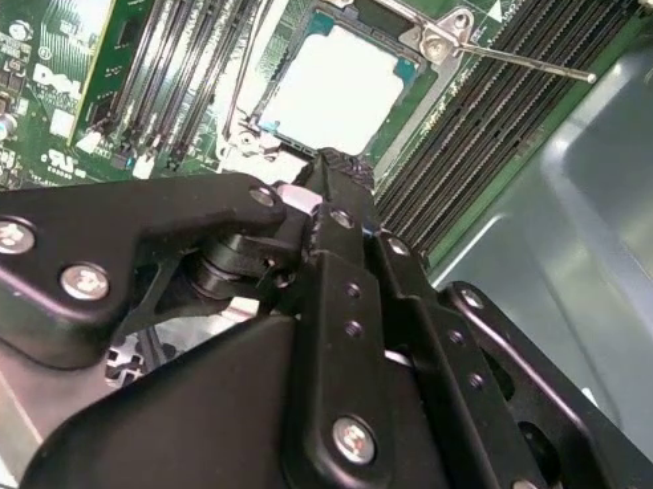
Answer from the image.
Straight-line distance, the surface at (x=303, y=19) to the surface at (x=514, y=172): 5 inches.
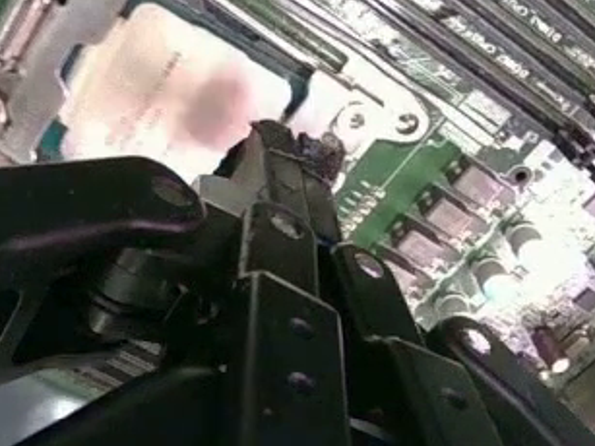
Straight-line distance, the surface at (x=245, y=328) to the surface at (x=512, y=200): 5 inches.
